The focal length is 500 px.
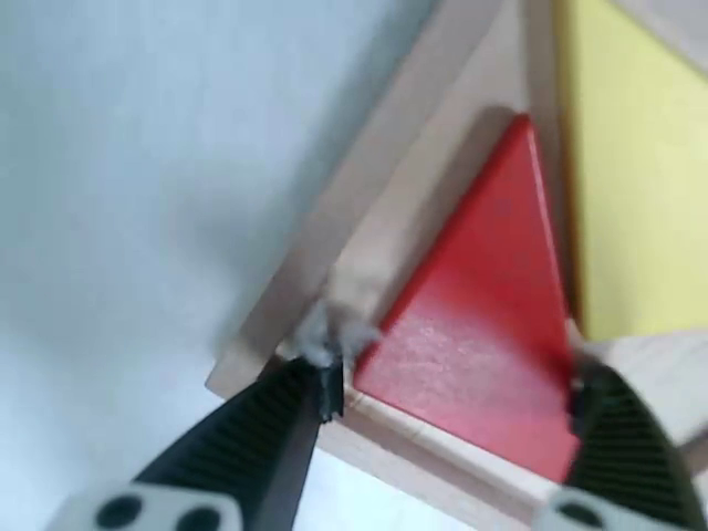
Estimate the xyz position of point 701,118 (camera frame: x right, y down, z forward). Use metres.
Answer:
(0.063, -0.025, 0.090)

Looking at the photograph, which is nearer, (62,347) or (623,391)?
(623,391)

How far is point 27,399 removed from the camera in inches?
5.93

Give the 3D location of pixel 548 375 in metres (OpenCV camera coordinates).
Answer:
(0.048, 0.028, 0.122)

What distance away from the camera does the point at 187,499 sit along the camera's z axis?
73mm

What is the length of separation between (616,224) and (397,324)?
5.1 centimetres

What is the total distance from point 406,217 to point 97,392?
10.6cm

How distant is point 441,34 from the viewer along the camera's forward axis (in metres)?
0.091

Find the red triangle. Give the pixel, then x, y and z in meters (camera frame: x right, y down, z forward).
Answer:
(476, 343), at (0.031, 0.020, 0.119)

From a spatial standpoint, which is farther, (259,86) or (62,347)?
(62,347)

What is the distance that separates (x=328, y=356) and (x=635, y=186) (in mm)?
75

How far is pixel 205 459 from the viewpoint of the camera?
3.34 inches

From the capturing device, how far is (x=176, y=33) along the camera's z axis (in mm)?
100

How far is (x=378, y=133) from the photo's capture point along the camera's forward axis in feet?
0.325

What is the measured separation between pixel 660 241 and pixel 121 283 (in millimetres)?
125

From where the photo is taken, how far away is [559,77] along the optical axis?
95 mm

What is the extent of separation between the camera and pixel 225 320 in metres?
0.133

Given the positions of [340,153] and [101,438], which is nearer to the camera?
[340,153]
